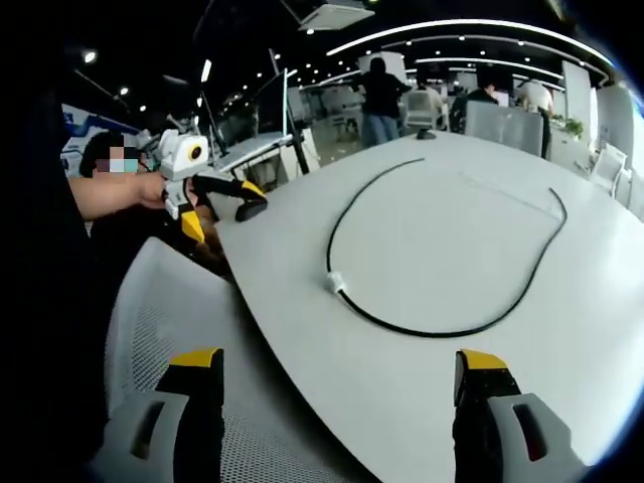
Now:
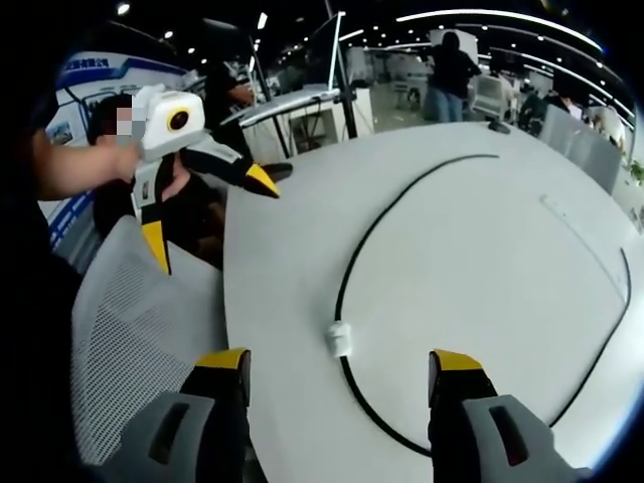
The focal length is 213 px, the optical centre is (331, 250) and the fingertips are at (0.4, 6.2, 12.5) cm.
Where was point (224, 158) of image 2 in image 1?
[225, 179]
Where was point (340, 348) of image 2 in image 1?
[336, 285]
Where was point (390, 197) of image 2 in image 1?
[347, 202]
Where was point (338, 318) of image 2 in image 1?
[330, 270]
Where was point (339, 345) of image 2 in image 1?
[335, 283]
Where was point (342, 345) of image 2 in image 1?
[337, 283]
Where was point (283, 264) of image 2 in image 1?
[279, 256]
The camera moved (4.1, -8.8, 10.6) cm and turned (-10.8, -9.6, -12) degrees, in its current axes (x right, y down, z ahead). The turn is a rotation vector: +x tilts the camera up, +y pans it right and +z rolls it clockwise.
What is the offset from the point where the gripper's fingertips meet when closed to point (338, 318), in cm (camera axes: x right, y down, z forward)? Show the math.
Same point in image 1: (330, 270)
Lens distortion: small
With the camera's turn undone = (330, 270) rotated by (10.8, 9.6, 12) degrees = (366, 233)
Parallax in y = 233 - 318 = -85 px
Pixels from centre = 233 - 250 = -17 px
Depth = (focal length * move down - pixels from centre * move ahead) / parallax = (213 * (-8.8) - (-17) * 10.6) / (-85) = (-1874.4 - (-180.2)) / (-85) = -1694.2 / (-85) = 19.9 cm
Right of the camera ≈ 0.7 cm
Down from the camera ≈ 6.6 cm
Offset = (right, down, depth) - fingertips = (0.7, 6.6, 19.9) - (0.4, 6.2, 12.5) = (0.3, 0.4, 7.4) cm
Between the fingers? no
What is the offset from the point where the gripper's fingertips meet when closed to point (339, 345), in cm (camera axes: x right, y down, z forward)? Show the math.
Same point in image 1: (335, 283)
Lens distortion: small
With the camera's turn undone = (335, 283) rotated by (10.8, 9.6, 12) degrees = (368, 247)
Parallax in y = 247 - 345 = -98 px
Pixels from centre = 247 - 250 = -3 px
Depth = (focal length * move down - pixels from centre * move ahead) / parallax = (213 * (-8.8) - (-3) * 10.6) / (-98) = (-1874.4 - (-31.8)) / (-98) = -1842.6 / (-98) = 18.8 cm
Right of the camera ≈ 0.8 cm
Down from the camera ≈ 9.0 cm
Offset = (right, down, depth) - fingertips = (0.8, 9.0, 18.8) - (0.4, 6.2, 12.5) = (0.4, 2.8, 6.3) cm
Between the fingers? no
